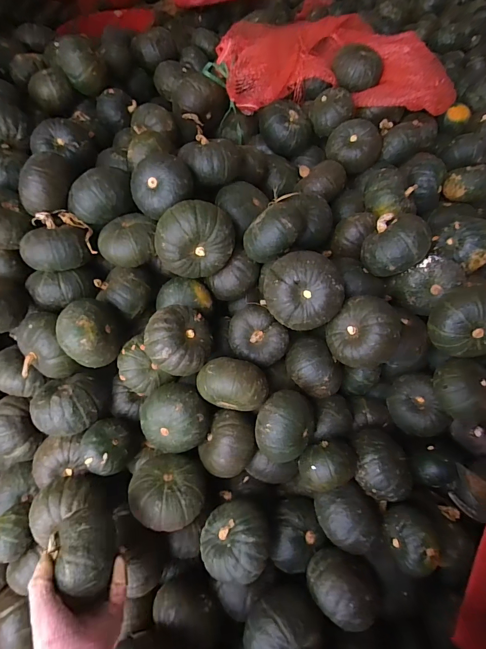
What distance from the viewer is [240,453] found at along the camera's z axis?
540mm

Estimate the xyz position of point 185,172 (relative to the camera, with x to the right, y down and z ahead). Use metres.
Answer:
(-0.092, -0.240, 0.573)

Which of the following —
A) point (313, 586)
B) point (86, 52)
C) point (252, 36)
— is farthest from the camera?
point (252, 36)

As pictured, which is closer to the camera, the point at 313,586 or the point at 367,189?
the point at 313,586

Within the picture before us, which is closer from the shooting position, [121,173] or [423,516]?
[423,516]

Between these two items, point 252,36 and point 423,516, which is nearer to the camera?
point 423,516

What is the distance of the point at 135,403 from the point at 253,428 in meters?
0.20

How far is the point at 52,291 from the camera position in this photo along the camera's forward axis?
1.946ft

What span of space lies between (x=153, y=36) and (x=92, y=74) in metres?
0.27

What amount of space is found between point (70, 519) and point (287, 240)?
479mm

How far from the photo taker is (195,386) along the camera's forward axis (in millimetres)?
555

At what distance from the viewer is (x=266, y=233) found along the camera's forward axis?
567 mm

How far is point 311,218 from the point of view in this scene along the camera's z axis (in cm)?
64.5

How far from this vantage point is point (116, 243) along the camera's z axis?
1.899ft

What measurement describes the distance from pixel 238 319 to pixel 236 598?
1.331ft

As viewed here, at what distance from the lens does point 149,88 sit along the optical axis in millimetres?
907

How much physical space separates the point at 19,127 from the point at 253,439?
68.2cm

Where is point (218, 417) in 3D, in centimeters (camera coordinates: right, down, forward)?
(-3.8, 14.4, 56.3)

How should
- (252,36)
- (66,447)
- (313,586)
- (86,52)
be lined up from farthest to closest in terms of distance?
(252,36) → (86,52) → (66,447) → (313,586)

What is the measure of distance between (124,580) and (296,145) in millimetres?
827

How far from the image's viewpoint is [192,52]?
0.93 m

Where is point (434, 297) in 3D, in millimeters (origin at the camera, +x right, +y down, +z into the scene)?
(323, -46, 612)

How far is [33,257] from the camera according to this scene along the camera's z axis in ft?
1.83
